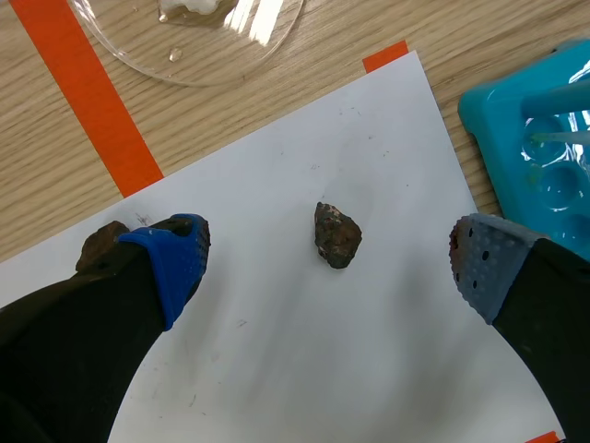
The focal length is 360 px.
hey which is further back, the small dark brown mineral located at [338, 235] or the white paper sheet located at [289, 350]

It's the white paper sheet.

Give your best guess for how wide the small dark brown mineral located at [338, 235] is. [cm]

I'd put it at 1.9 centimetres.

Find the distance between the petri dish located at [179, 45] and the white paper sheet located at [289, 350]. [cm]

~14.1 centimetres

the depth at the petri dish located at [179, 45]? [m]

About 0.145 metres from the camera.

